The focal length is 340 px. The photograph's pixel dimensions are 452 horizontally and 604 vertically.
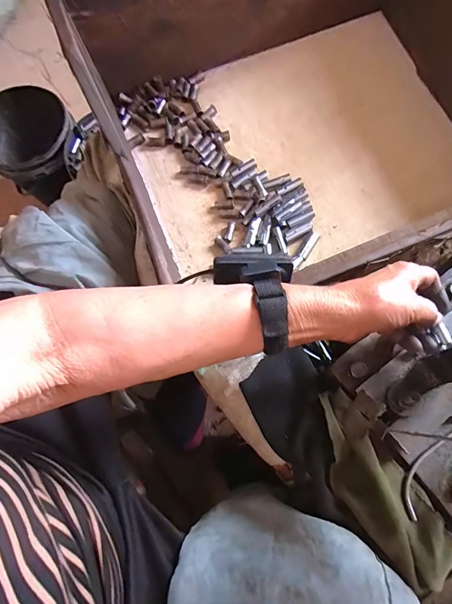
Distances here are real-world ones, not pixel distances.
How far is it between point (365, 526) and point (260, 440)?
147 mm

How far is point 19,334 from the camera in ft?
0.773

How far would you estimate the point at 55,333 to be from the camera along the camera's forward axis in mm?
242

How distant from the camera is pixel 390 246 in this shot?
0.357 meters

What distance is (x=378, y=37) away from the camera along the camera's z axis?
54.0cm

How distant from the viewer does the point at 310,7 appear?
537 millimetres

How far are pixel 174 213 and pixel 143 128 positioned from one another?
13.4 centimetres

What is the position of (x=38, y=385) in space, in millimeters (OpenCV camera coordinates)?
(-113, 58, 231)

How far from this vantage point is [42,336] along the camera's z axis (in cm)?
24.0

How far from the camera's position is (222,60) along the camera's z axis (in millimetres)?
575

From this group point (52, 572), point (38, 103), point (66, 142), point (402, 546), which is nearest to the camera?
point (52, 572)

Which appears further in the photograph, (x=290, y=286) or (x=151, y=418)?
(x=151, y=418)

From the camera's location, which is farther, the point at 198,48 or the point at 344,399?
the point at 198,48

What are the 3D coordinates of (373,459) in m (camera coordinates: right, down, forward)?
(0.154, 0.167, 0.313)

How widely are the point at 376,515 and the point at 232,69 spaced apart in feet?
2.020

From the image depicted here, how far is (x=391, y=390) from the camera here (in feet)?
1.095

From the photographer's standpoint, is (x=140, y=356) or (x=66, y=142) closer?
(x=140, y=356)

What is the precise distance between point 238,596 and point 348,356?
0.270m

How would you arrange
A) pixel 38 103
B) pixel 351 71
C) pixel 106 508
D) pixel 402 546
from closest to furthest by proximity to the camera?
1. pixel 402 546
2. pixel 106 508
3. pixel 351 71
4. pixel 38 103

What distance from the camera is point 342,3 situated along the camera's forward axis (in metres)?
0.537

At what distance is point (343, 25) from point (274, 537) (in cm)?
70.5

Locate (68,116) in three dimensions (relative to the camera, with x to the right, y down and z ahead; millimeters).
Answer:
(-323, -381, 889)

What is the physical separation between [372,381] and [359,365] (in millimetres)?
27
